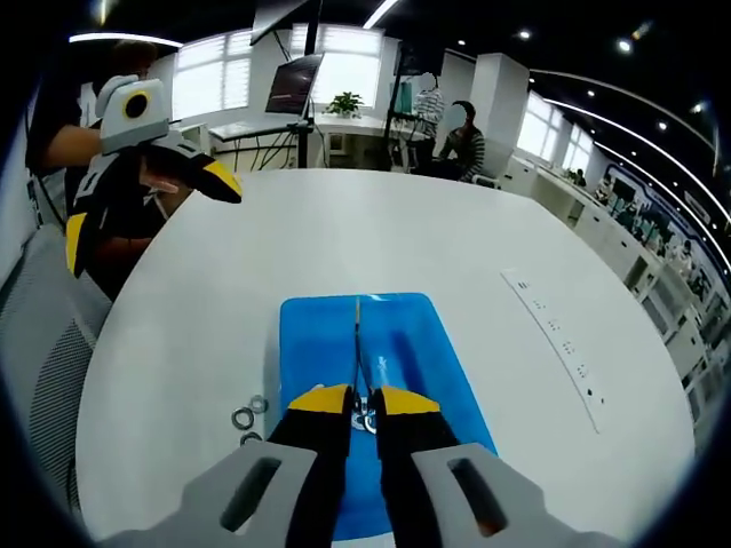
Report the depth value at pixel (402, 193). Approximately 540 mm
Report the depth value at pixel (214, 228). Approximately 339 mm
Report the depth value at pixel (435, 247). Approximately 373 mm
Report the depth value at pixel (276, 469). Approximately 47 mm
Report the depth value at pixel (296, 204). Approximately 429 mm
Report the depth value at pixel (318, 311). Approximately 188 mm
Find the distance between pixel (332, 94) and the camera. Approximately 3199 mm
